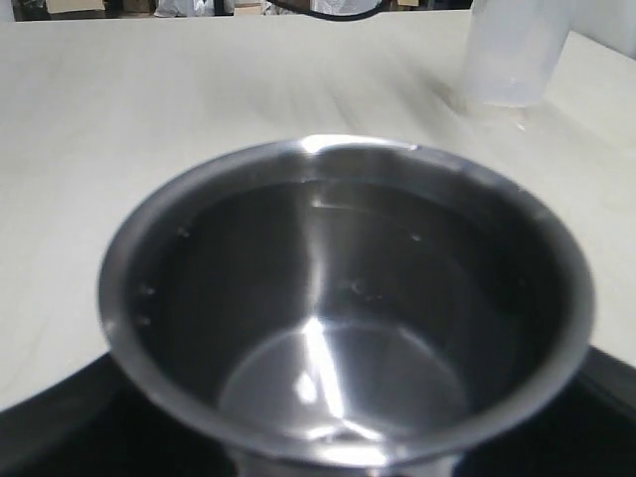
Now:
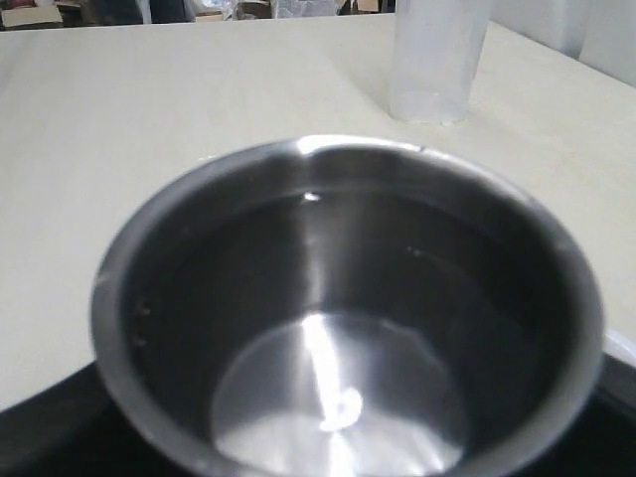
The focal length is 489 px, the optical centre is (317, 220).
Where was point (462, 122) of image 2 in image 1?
[531, 129]
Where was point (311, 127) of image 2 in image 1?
[368, 128]
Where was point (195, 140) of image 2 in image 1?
[247, 138]
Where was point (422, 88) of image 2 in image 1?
[491, 91]
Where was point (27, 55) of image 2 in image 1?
[76, 42]
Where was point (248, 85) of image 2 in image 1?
[300, 81]
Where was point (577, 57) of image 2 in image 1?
out of view
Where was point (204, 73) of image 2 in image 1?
[254, 66]
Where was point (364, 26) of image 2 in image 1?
[418, 22]
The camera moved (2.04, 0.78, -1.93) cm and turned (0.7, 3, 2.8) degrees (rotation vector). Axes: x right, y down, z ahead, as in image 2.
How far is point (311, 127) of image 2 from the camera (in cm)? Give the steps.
In image 1: (368, 128)
Lens distortion: small
Corrected for the turn = (368, 128) rotated by (-0.7, -3, -2.8) degrees = (338, 133)
Disparity in x = 338 - 311 = 27 px
Pixels from centre = 338 - 317 = 21 px
Depth = (focal length × move right - pixels from centre × move ahead) / disparity = (489 × 2.04 - 21 × (-1.93)) / 27 = (997.56 - (-40.53)) / 27 = 1038.09 / 27 = 38.4 cm
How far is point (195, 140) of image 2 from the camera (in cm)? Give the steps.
In image 1: (247, 138)
Lens distortion: small
Corrected for the turn = (247, 138) rotated by (-0.7, -3, -2.8) degrees = (217, 148)
Disparity in x = 217 - 195 = 22 px
Pixels from centre = 217 - 317 = -100 px
Depth = (focal length × move right - pixels from centre × move ahead) / disparity = (489 × 2.04 - (-100) × (-1.93)) / 22 = (997.56 - 193) / 22 = 804.56 / 22 = 36.6 cm
